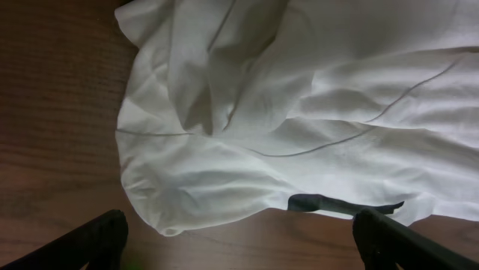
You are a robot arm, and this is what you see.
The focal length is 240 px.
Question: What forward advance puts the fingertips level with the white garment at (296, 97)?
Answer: Approximately 1.0 cm.

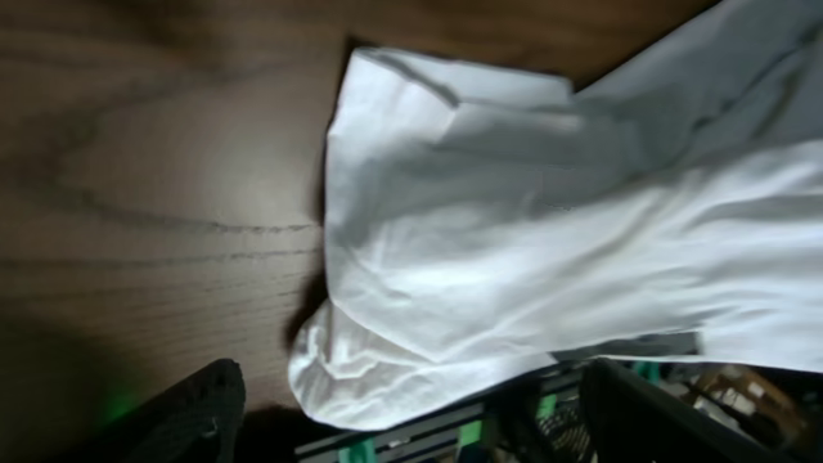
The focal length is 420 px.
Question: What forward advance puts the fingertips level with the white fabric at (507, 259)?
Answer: Approximately 8.6 cm.

